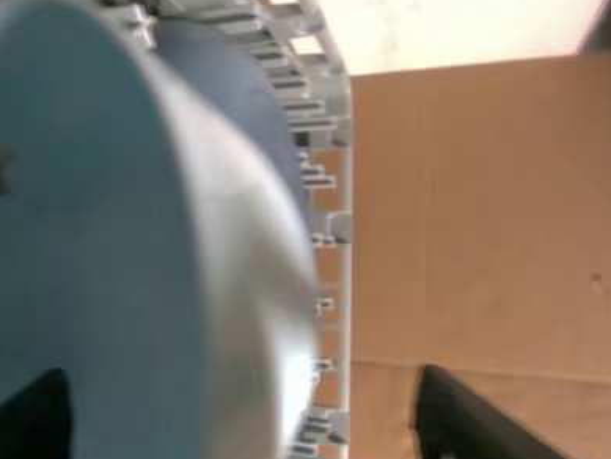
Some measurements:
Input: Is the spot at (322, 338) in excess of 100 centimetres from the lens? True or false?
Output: false
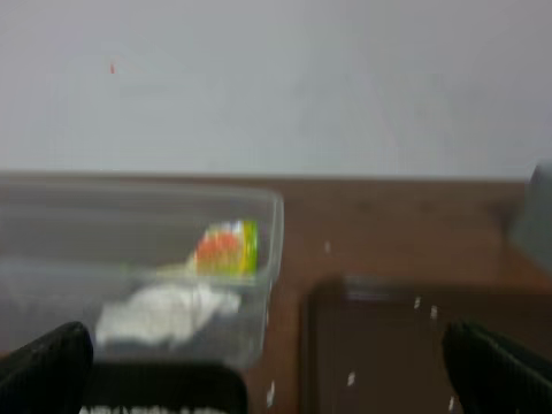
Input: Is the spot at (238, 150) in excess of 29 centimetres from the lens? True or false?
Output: true
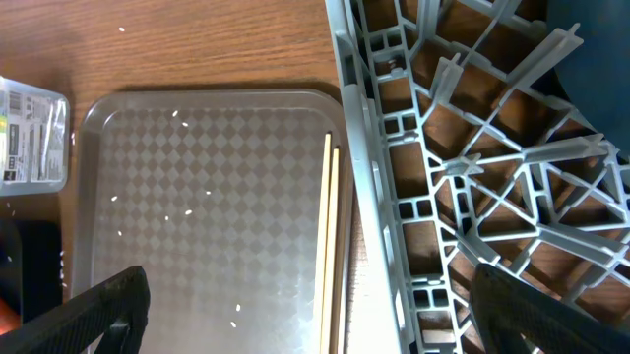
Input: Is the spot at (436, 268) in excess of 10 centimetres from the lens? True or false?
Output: true
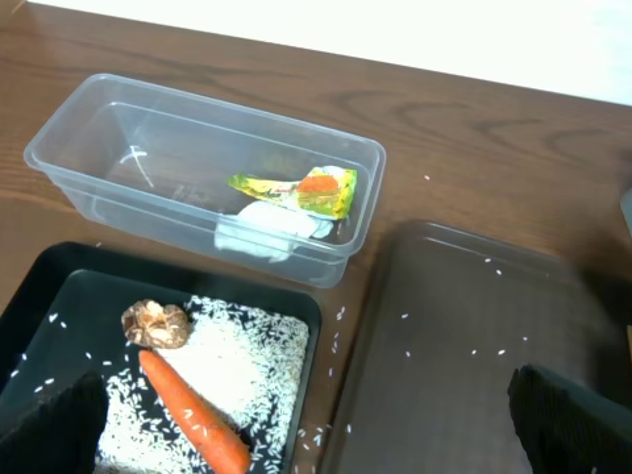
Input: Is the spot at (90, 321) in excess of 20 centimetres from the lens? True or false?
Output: true
